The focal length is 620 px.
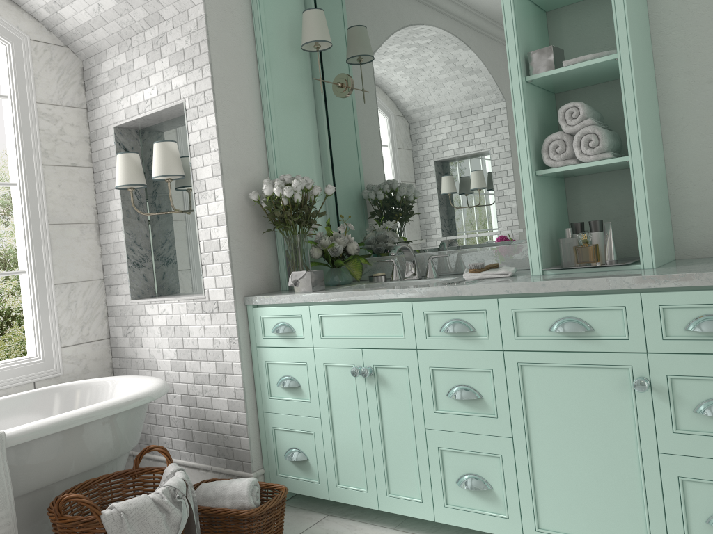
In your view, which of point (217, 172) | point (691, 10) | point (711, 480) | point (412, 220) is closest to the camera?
point (711, 480)

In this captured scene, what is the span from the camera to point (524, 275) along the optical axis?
108 inches

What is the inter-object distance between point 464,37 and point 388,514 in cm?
249

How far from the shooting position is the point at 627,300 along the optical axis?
7.17ft

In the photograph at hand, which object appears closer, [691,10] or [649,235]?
[649,235]

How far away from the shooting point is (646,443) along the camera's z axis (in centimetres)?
218

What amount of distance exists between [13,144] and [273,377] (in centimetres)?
208

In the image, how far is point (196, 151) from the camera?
340 cm

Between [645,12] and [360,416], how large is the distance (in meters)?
2.23

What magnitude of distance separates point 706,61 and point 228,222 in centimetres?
237

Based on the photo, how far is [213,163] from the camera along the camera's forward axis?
3.32 metres

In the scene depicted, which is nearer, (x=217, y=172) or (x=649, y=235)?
(x=649, y=235)

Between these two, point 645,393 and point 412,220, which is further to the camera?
point 412,220

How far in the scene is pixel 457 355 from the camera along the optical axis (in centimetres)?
260

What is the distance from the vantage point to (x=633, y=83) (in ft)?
7.87

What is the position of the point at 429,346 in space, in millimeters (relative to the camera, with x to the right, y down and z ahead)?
(318, 458, 2674)

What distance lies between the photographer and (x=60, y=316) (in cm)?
375

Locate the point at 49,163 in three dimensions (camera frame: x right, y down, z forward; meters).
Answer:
(-1.88, -0.47, 3.78)

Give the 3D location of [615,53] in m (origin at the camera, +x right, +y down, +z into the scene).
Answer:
(1.04, -0.75, 2.47)

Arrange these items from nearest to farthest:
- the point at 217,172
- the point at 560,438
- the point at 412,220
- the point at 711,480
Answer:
1. the point at 711,480
2. the point at 560,438
3. the point at 217,172
4. the point at 412,220

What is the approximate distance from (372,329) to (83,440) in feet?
4.51

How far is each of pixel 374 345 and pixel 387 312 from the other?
0.18 meters

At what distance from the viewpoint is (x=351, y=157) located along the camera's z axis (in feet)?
12.3
